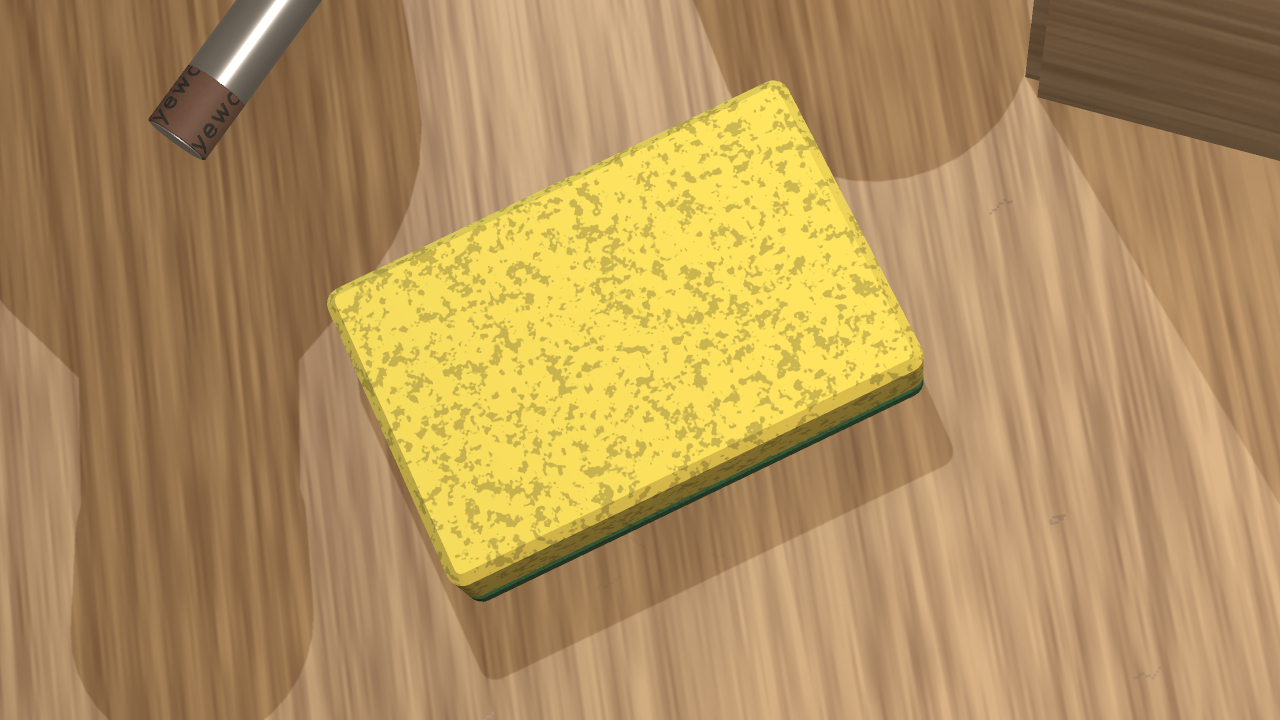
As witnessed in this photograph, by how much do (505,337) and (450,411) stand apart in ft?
0.058

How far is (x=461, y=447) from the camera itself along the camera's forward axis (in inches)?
18.44

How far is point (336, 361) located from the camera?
1.644 feet

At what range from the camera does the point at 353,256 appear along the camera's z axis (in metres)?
0.506

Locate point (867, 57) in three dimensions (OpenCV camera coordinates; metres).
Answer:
(0.047, -0.062, 0.504)

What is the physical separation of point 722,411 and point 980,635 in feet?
0.220

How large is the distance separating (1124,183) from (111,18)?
216 millimetres

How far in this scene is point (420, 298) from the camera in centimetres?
47.6

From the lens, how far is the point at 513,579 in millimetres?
477

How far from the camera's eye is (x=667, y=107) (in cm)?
50.6

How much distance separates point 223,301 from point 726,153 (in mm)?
111

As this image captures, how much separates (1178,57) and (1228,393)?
0.227 ft

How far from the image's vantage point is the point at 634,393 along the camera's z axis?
0.467m

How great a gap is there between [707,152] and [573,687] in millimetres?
108

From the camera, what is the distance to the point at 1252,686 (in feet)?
1.527

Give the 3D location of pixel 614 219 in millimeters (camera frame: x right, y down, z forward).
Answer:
(-5, -27, 476)

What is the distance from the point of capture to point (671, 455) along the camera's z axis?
0.463 m

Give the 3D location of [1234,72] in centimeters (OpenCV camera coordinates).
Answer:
(11.0, -5.3, 45.2)
